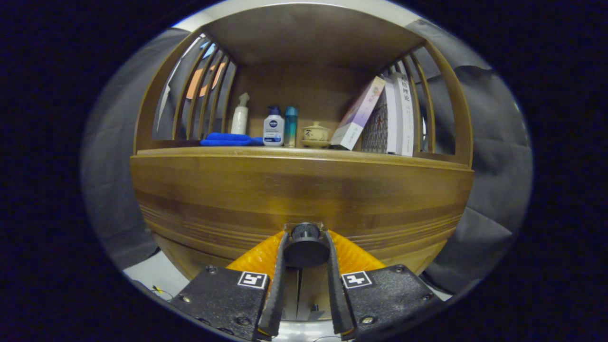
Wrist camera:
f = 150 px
Between the countertop at (427,161) and the small lidded cup at (316,133), the object deeper in the scene is the small lidded cup.
Seen from the camera, the dark round drawer knob at (305,247) lies at a depth of 99 millimetres.
The distance between the lens and the slim teal bottle at (290,126) is 441 millimetres.
The folded blue cloth at (228,139) is at a depth of 319 millimetres.
The white spray bottle at (240,115) sits 401 millimetres from the camera.
The range from the camera to the point at (215,224) is 133 millimetres.
The camera sees the point at (339,260) at a depth of 88 millimetres.
